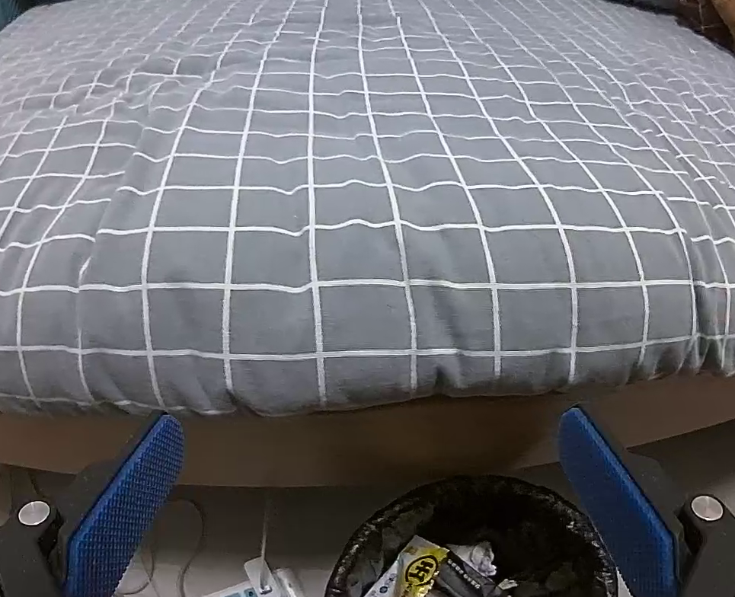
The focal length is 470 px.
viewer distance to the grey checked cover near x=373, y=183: 11.3 inches
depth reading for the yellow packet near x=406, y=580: 17.6 inches
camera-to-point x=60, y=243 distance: 10.0 inches
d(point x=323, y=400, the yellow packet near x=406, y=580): 13.0 inches
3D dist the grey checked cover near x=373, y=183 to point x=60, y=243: 8.2 inches
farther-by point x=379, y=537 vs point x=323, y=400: 6.5 inches
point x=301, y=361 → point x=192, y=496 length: 21.6 inches
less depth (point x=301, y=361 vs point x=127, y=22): point x=301, y=361
